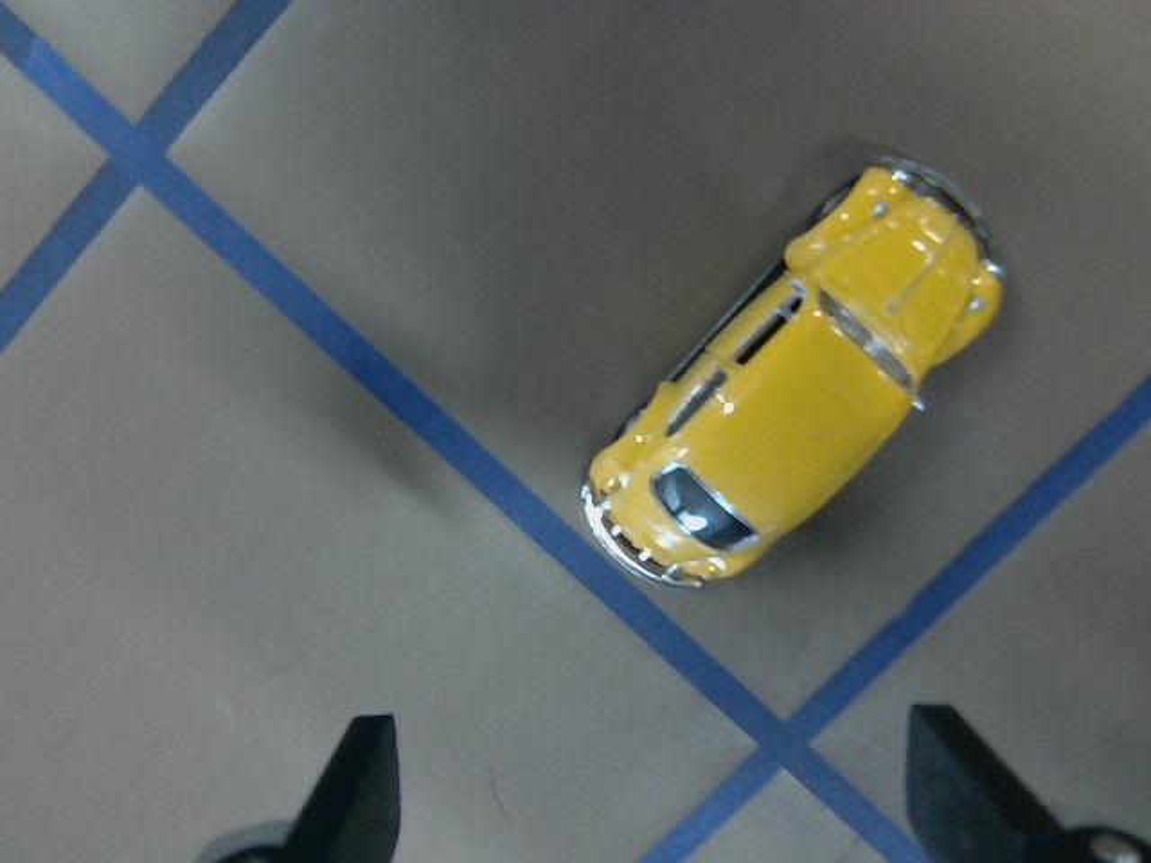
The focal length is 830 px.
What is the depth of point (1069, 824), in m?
0.249
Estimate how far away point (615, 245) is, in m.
0.220
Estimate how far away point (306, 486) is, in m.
0.230
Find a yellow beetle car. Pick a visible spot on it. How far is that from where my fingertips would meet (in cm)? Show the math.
Where the fingertips would meet: pixel (645, 733), depth ≈ 16.0 cm
Yellow beetle car: pixel (810, 373), depth ≈ 18.9 cm
Ahead = object depth - fingertip depth = 18.9 - 16.0 = 2.9 cm
Right of the fingertips ≈ 4.0 cm
Down from the fingertips ≈ -7.1 cm
Total distance = √(ahead² + right² + down²) = √(2.9² + 4.0² + (-7.1)²) = 8.6 cm
